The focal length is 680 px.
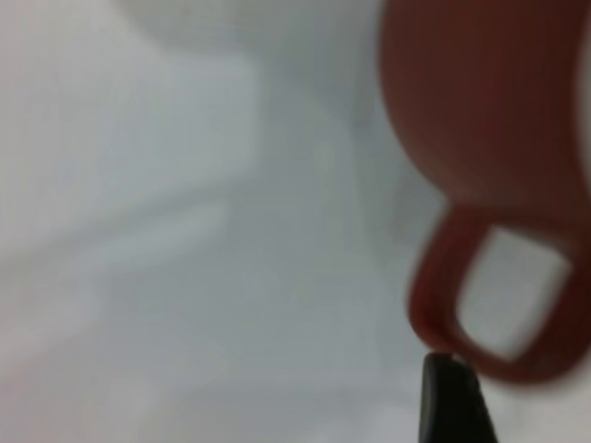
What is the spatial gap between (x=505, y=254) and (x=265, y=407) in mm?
91

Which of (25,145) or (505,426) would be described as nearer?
(25,145)

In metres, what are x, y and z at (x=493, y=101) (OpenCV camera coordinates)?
(0.038, -0.023, 0.130)

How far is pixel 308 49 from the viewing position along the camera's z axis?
181 mm

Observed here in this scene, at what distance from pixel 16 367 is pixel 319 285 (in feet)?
0.30

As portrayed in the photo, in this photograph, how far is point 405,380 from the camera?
0.22m

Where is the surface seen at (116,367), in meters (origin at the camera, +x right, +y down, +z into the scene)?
(-0.053, 0.043, 0.203)

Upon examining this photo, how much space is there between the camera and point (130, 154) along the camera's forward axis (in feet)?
0.59

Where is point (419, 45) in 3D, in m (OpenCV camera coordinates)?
(0.028, -0.041, 0.156)

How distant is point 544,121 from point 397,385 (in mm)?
132

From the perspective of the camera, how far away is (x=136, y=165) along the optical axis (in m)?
0.18

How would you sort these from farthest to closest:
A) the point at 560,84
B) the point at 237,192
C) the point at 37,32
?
the point at 237,192 > the point at 37,32 > the point at 560,84

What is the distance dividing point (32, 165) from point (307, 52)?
7.8cm

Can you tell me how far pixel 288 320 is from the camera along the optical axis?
0.21 metres

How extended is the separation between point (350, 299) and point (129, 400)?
73 mm

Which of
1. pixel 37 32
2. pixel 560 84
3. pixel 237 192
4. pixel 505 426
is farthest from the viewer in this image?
pixel 505 426

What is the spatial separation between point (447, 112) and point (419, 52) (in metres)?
0.02

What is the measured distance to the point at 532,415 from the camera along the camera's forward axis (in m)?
0.24

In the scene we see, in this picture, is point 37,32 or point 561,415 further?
point 561,415

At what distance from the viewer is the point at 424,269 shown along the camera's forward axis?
0.626 feet

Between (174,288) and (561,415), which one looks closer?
(174,288)

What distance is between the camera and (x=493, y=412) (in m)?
0.23

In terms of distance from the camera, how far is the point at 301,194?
0.20 meters
